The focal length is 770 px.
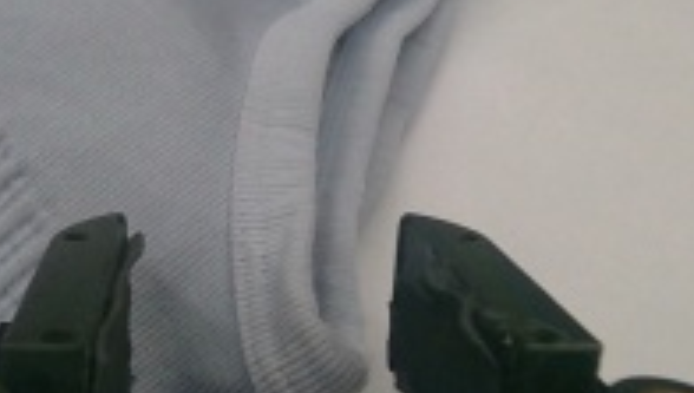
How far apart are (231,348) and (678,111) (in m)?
0.165

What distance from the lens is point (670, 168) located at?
0.211 m

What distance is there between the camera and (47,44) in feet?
0.404

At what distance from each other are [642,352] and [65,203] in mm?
120

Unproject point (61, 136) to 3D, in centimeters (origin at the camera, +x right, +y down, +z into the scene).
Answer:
(-4.6, -1.0, 11.9)

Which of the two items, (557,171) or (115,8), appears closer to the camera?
(115,8)

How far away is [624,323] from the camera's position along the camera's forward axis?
0.174 metres

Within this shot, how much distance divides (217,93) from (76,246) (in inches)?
2.18

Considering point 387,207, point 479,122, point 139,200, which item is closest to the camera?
point 139,200

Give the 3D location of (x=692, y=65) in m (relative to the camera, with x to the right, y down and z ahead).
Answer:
(0.096, -0.037, 0.244)

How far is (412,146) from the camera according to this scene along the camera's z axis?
0.197 meters

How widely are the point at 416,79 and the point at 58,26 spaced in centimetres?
11.0

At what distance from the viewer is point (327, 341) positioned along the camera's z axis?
0.092m

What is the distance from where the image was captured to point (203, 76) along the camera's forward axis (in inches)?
5.23

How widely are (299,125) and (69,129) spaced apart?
38mm

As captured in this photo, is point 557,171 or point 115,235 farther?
point 557,171

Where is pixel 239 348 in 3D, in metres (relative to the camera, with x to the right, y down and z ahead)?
(-0.015, 0.021, 0.105)

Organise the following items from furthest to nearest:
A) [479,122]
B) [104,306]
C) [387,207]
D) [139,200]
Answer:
[479,122], [387,207], [139,200], [104,306]

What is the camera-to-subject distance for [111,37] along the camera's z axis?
0.128m

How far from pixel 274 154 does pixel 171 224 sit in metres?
0.022

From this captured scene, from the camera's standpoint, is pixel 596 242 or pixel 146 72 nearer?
pixel 146 72

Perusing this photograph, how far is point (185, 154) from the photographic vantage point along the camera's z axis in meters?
0.124

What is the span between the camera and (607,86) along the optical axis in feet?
0.754
